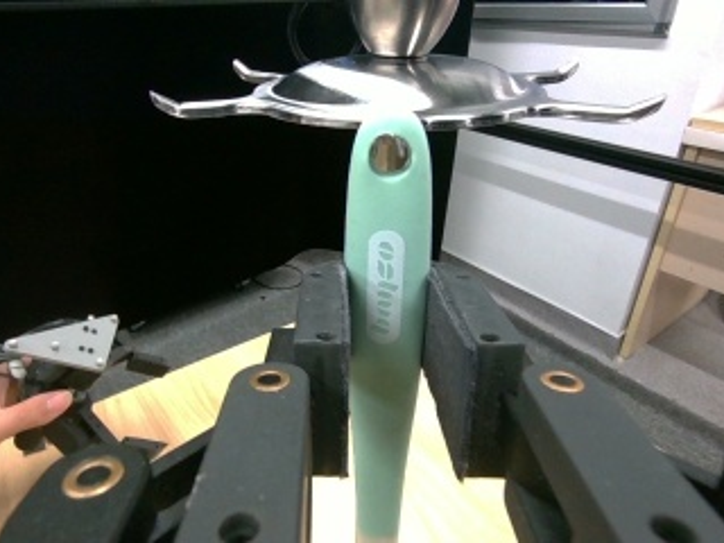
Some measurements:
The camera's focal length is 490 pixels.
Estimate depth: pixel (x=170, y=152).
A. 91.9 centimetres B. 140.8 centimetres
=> B.
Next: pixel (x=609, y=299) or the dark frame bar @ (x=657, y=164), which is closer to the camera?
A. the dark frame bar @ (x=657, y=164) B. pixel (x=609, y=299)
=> A.
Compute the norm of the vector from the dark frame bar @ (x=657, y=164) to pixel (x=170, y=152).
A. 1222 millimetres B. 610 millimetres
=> A.
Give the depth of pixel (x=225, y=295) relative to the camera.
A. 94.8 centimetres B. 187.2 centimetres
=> B.
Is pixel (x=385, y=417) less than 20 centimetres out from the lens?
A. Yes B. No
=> A.
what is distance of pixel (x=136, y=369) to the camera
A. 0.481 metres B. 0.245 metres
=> A.
